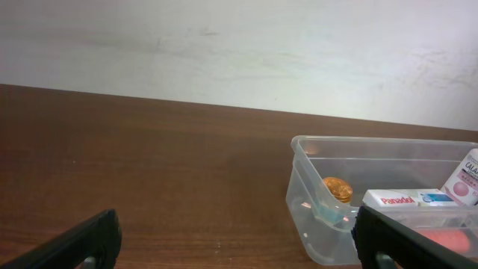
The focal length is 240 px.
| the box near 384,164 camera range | 0.370 m |
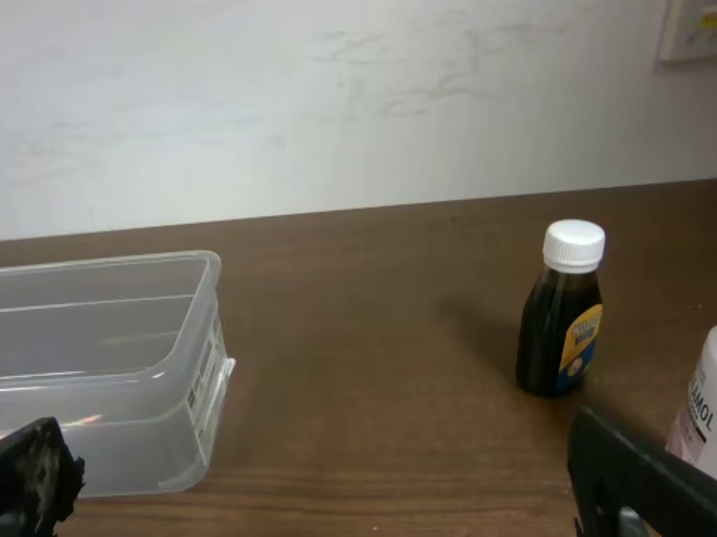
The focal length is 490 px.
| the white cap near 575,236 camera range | 0.268 m |
